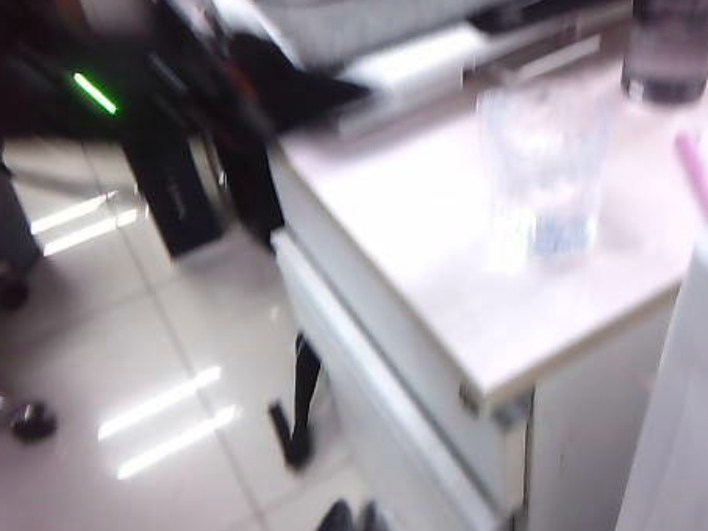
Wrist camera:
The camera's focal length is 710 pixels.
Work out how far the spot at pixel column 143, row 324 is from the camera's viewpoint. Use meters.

1.52

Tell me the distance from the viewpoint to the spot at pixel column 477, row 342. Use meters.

0.44

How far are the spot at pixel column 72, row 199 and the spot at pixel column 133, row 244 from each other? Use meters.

0.28

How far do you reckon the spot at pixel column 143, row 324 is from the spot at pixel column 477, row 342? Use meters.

1.20

